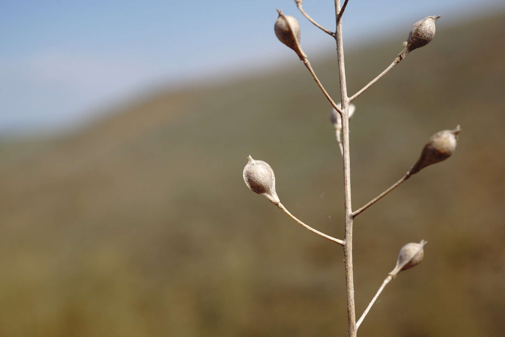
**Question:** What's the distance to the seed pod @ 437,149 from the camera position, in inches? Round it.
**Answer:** 2 inches

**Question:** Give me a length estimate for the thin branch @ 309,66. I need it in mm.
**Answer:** 16 millimetres

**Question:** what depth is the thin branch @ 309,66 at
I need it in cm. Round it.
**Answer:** 6 centimetres

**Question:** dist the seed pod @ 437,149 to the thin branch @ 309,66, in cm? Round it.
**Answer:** 2 centimetres

